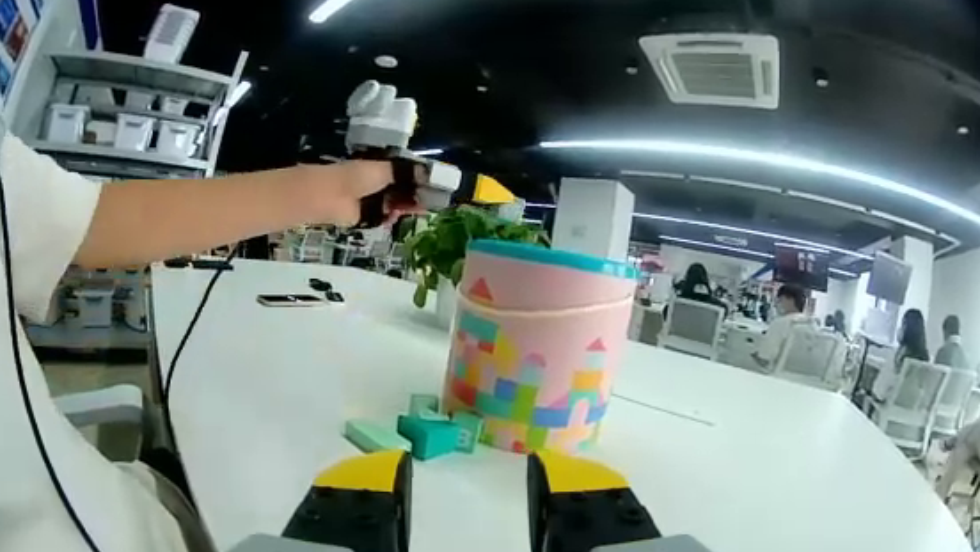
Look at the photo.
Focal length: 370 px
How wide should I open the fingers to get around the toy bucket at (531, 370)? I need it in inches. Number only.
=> 7.1
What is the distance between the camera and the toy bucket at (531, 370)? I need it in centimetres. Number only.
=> 33.8
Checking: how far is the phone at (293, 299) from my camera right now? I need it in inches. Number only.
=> 34.4
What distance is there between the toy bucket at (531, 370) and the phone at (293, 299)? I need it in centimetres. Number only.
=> 71.7
